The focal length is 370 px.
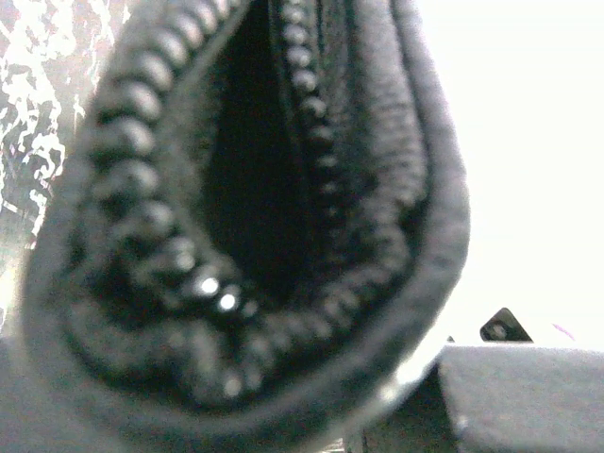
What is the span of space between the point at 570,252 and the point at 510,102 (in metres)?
0.318

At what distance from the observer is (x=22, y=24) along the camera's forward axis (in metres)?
0.353

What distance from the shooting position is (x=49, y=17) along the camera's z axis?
374mm

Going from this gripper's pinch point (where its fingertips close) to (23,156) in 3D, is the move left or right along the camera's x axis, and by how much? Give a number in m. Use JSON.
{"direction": "left", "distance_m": 0.272}

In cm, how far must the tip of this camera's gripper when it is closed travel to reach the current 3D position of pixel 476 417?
12.0

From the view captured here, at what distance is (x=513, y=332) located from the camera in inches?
9.92

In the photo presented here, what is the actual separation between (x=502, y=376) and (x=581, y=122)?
34.55 inches

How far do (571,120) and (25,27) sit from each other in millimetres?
867

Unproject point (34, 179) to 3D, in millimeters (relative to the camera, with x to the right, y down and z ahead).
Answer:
(-270, -50, 365)

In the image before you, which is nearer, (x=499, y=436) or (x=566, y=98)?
(x=499, y=436)

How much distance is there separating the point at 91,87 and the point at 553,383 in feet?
1.632

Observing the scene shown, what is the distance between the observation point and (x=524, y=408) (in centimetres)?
3.0

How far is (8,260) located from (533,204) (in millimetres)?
837

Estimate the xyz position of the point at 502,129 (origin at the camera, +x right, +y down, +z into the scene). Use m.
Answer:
(0.403, -0.203, 0.738)

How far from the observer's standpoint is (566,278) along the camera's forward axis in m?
0.712

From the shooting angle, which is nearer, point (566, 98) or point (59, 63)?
point (59, 63)

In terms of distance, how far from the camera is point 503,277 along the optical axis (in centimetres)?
74.8

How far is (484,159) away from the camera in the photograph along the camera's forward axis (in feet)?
2.438

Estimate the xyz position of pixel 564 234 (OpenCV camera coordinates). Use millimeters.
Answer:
(512, 9, 712)

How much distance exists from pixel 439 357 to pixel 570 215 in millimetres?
847

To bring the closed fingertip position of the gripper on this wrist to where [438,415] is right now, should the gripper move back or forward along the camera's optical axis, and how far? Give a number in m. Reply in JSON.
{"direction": "back", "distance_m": 0.118}

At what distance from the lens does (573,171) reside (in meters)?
0.707

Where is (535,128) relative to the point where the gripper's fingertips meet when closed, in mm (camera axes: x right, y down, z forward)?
(464, -220, 575)

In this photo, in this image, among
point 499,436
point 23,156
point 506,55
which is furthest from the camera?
point 506,55

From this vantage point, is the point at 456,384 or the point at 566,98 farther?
the point at 566,98

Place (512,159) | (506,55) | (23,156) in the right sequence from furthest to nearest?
(512,159)
(506,55)
(23,156)

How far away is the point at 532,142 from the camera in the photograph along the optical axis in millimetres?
726
